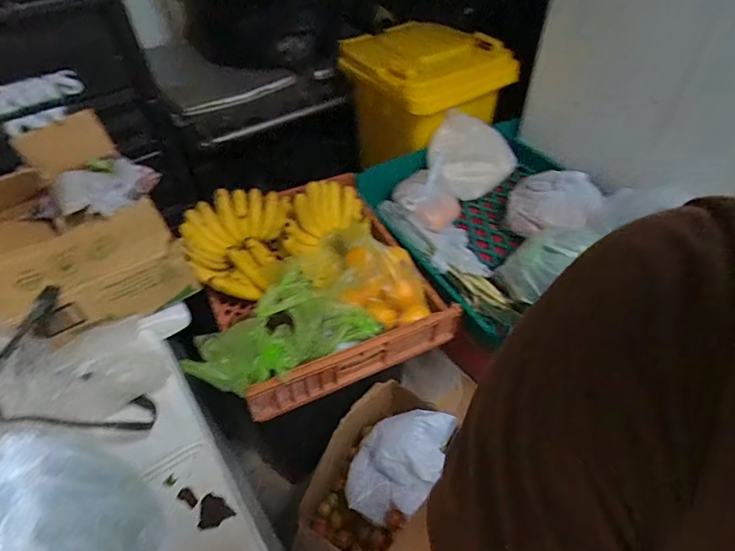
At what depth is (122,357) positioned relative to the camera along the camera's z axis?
0.674 m

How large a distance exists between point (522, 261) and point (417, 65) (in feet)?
2.231

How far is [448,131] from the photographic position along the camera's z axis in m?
1.382

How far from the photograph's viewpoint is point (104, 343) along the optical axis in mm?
659

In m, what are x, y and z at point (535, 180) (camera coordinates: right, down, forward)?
(0.501, -0.285, 1.332)

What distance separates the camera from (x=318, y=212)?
1.109 metres

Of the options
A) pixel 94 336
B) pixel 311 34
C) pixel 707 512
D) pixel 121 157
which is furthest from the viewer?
pixel 311 34

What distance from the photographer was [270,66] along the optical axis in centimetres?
156.9

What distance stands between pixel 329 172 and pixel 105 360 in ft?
4.538

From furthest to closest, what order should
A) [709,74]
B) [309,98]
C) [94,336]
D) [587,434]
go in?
[309,98], [709,74], [94,336], [587,434]

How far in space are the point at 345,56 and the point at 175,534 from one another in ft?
4.369

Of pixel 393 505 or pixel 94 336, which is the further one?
pixel 393 505

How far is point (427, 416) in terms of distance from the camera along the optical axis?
1.234 metres

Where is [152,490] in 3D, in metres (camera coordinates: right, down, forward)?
(-0.256, 0.256, 0.530)

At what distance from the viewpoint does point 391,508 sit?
115.7cm

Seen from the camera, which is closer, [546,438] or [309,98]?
[546,438]

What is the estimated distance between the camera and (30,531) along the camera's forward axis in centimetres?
43.7

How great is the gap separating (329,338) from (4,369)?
0.496 meters

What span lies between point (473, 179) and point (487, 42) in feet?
1.400

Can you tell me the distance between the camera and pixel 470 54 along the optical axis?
1.392 m

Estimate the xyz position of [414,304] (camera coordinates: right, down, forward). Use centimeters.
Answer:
(10.5, 6.6, 100.2)

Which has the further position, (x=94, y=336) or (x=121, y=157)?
(x=121, y=157)

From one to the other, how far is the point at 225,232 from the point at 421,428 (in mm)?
733
